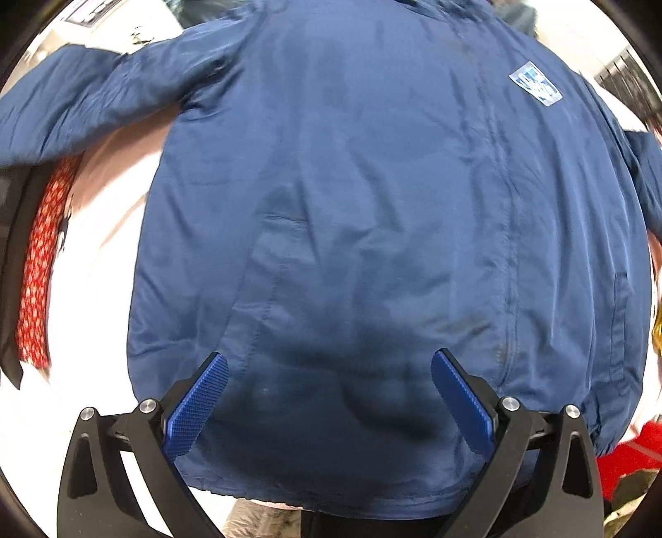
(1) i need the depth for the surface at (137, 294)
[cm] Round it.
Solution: 21 centimeters.
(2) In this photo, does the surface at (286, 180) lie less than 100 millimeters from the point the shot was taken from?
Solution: No.
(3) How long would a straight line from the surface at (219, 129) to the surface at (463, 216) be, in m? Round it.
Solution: approx 0.25 meters
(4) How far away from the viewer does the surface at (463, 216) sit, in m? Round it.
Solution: Roughly 0.20 meters from the viewpoint.
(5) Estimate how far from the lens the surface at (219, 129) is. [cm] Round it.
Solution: That's 21 centimeters.
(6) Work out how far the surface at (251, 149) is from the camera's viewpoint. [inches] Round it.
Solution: Depth: 8 inches.
